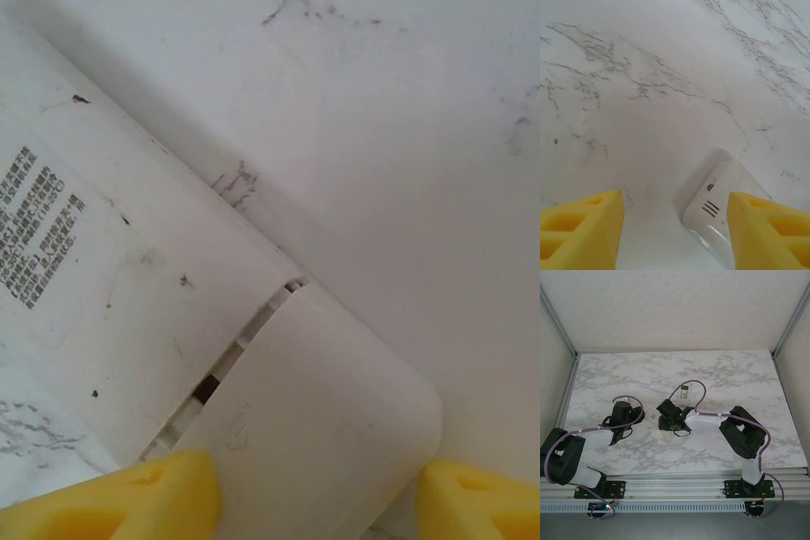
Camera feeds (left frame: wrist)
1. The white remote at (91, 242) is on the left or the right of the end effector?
Left
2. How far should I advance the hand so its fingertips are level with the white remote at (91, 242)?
20 millimetres
